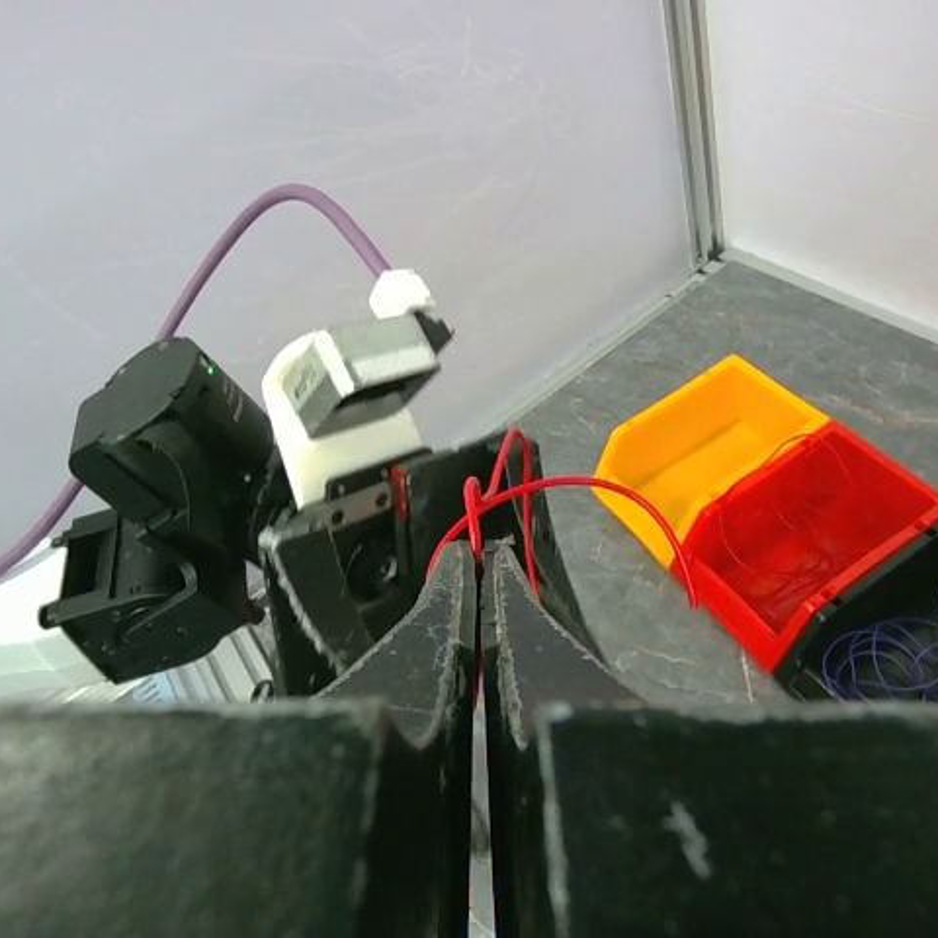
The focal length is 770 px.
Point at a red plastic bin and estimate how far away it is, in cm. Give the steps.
Position in the image: (825, 512)
Endpoints: (713, 613), (887, 456)
Apparent size = √((887 - 713)² + (613 - 456)²) = 234 px
Physical size ≈ 18.2 cm
Distance from the camera = focal length × physical size / apparent size = 770 × 18.2 / 234 = 59.9 cm
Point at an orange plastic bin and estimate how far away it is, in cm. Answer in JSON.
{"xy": [708, 434], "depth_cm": 74.4}
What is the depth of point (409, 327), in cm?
26.3
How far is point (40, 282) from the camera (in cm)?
58.9
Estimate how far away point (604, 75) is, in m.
0.782
